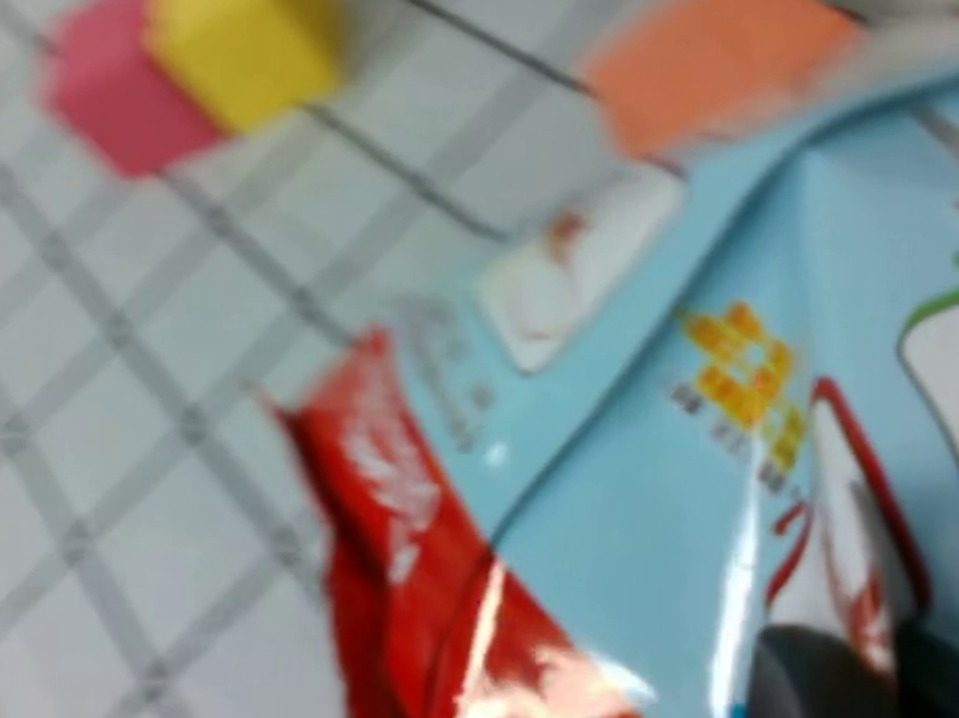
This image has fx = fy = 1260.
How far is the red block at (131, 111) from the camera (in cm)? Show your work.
Real size ≈ 4.7 cm
Endpoints: (82, 10), (160, 168)
Size in pixels = sqrt((160 - 82)^2 + (168 - 10)^2) = 176 px
Depth = focal length * real size / size in pixels = 1260 * 4.7 / 176 = 33.6 cm
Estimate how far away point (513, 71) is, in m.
0.30
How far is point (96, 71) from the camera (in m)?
0.33
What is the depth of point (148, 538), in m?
0.29
